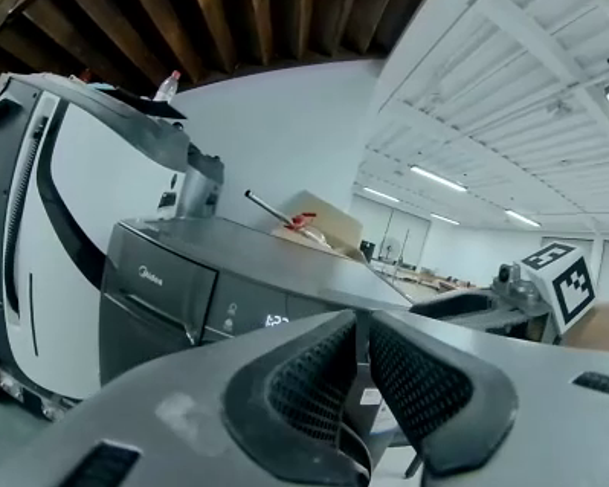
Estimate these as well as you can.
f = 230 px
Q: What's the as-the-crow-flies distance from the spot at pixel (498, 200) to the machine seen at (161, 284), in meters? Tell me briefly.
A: Approximately 5.26 m.
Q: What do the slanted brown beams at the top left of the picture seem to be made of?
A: They seem to be made of wood.
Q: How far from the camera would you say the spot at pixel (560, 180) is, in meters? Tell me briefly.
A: 1.93 m, roughly.
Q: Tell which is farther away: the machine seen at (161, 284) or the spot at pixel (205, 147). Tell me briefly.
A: The spot at pixel (205, 147) is farther.
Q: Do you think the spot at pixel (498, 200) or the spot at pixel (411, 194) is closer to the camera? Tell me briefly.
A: The spot at pixel (498, 200) is the nearer one.
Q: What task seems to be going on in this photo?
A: Approaching or operating a Midea appliance
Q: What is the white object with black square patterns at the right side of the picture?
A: It is a box-like block with black-and-white fiducial markers on its faces.
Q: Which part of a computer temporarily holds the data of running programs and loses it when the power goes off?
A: RAM
